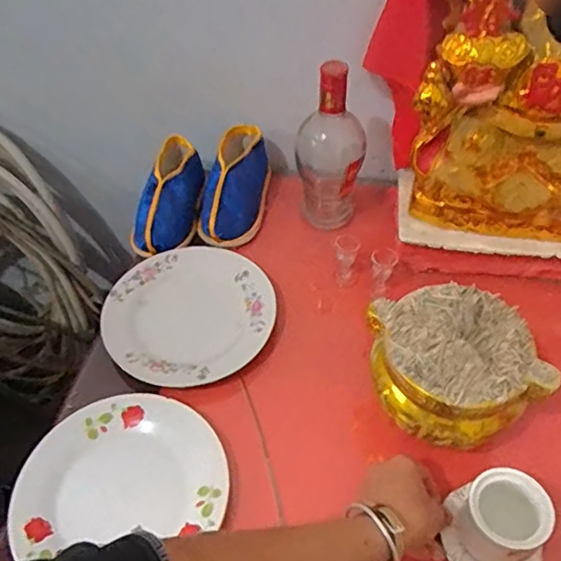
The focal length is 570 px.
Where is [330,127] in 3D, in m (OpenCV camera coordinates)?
(0.060, -0.183, 0.685)

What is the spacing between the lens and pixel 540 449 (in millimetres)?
576

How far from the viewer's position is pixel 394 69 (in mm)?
682

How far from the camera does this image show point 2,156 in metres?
0.91

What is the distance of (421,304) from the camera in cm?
53.4

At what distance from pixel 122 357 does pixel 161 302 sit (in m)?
0.09

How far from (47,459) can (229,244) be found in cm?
33.2

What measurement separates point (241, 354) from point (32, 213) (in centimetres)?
54.5

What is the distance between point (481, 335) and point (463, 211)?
8.11 inches

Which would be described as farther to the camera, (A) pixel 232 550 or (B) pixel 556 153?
(B) pixel 556 153

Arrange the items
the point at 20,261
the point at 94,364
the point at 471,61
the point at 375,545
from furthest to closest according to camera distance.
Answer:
1. the point at 20,261
2. the point at 94,364
3. the point at 471,61
4. the point at 375,545

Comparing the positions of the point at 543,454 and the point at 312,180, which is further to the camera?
the point at 312,180

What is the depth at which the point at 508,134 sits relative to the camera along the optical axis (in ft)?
1.96

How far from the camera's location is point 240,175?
2.523 feet

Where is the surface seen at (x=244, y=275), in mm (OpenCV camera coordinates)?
(-44, -6, 713)

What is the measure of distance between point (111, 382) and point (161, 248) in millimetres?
212

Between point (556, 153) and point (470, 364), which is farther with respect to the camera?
point (556, 153)

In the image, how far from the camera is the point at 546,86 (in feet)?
1.81

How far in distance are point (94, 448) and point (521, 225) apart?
522 mm

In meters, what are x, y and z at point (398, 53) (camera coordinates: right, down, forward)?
(0.137, -0.265, 0.667)

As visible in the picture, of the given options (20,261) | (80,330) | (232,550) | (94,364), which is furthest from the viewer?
(20,261)

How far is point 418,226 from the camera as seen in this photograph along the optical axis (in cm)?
68.7

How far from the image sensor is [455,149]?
0.62 m
